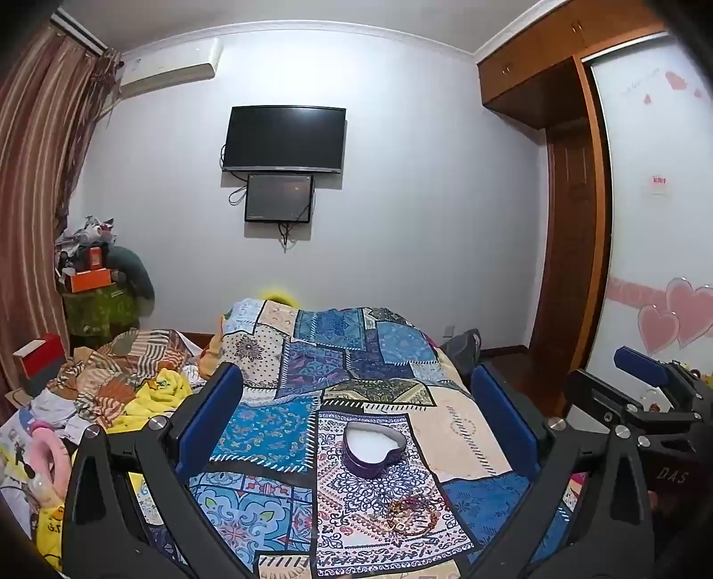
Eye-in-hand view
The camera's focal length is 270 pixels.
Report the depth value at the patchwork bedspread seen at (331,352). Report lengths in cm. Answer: It's roughly 86.9 cm from the lens.
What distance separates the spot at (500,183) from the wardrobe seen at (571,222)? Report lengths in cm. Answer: It comes to 65.4 cm.
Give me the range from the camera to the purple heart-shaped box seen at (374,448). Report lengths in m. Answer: Looks like 0.365 m.
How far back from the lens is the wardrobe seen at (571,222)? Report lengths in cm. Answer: The depth is 158.3 cm.
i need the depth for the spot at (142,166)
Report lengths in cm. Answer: I'd say 132.7 cm.
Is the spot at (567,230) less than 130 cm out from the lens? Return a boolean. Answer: False
